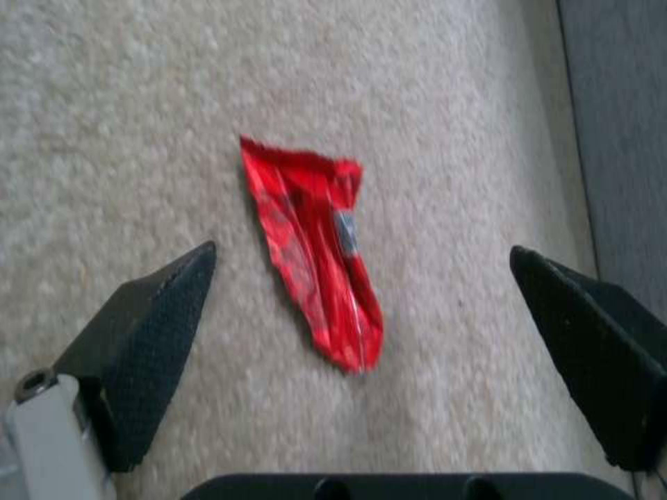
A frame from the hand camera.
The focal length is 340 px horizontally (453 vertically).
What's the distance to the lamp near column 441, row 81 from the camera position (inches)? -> No lamp in view
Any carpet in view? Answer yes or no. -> Yes
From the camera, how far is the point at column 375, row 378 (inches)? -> 6.9 inches
